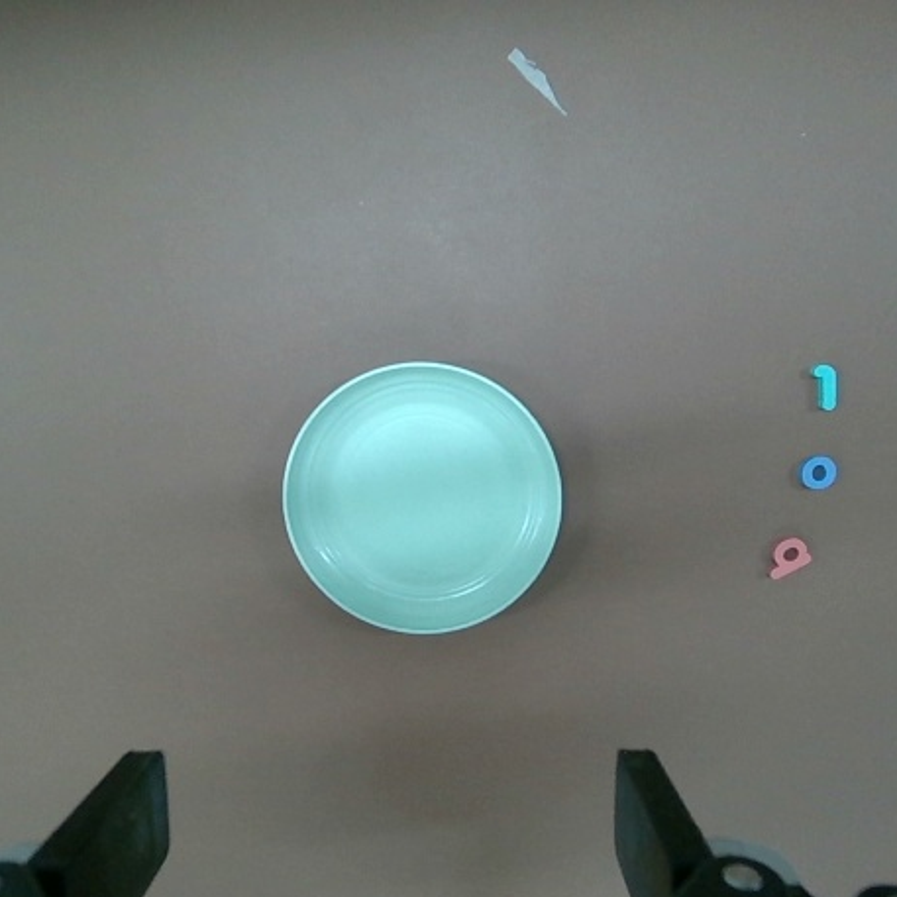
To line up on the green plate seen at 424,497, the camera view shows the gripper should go up.
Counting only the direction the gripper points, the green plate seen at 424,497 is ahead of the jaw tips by 0.40 meters.
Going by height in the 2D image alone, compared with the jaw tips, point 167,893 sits lower.
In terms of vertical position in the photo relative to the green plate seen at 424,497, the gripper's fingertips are further down.
